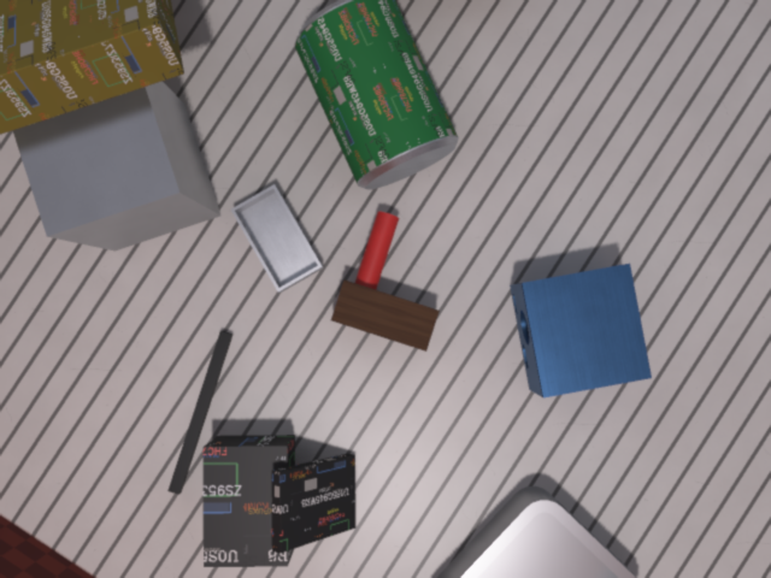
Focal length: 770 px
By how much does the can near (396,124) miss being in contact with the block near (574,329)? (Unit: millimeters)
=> approximately 100mm
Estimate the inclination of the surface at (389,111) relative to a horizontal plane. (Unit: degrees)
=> approximately 2 degrees
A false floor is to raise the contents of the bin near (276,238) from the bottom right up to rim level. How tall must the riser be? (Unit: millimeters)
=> approximately 16mm
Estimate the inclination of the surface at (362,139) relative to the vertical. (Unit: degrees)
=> approximately 50 degrees
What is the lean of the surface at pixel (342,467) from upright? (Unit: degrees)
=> approximately 40 degrees
